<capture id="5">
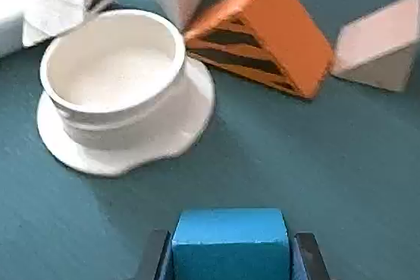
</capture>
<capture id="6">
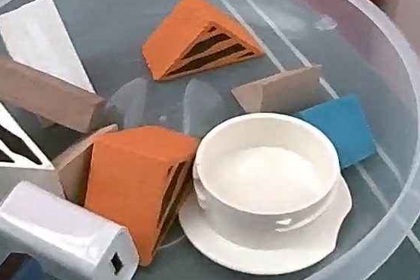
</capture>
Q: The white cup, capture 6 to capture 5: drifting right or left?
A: Left.
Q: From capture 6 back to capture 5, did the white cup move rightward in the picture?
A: No.
